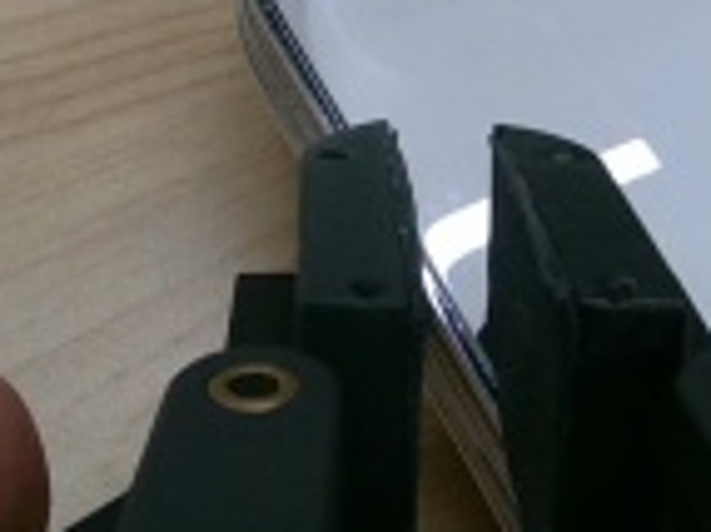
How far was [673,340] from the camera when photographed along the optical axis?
2.89 inches

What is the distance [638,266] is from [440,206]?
0.059m

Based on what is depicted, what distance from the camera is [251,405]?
6.9 cm

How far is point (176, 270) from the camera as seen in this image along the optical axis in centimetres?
13.8

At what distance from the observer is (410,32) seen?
15.3 centimetres

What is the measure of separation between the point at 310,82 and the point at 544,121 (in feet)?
0.159

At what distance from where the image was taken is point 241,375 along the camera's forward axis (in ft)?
0.234

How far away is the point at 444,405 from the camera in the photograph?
105 mm

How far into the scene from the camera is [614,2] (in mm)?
161

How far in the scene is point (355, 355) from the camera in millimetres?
75

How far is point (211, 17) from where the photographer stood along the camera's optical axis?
6.08 inches

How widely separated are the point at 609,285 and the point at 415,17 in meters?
0.088

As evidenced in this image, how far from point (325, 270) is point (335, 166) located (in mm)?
14

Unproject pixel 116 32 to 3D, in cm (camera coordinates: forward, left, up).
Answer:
(15.1, 3.4, 3.3)

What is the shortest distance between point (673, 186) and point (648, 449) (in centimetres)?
7.7

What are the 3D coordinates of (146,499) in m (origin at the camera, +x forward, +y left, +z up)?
(0.062, 0.012, -0.013)

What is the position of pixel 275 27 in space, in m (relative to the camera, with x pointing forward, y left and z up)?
(0.114, 0.009, 0.026)

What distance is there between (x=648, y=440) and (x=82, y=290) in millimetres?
81
